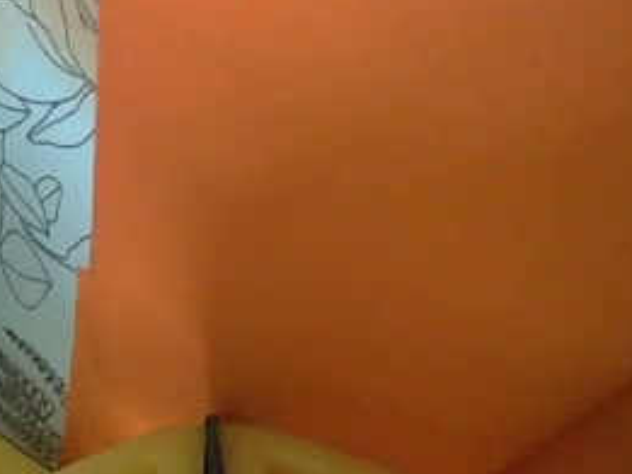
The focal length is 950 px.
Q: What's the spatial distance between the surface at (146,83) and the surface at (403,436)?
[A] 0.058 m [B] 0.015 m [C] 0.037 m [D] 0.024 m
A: C
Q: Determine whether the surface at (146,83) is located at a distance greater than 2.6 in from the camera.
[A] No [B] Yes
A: B
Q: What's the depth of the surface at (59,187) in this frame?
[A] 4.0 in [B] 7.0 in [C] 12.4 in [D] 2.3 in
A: A
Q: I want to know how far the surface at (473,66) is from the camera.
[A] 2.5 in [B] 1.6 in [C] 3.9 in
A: A
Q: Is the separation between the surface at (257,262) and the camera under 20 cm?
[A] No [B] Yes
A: B
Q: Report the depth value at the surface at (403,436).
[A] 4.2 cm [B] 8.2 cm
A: B
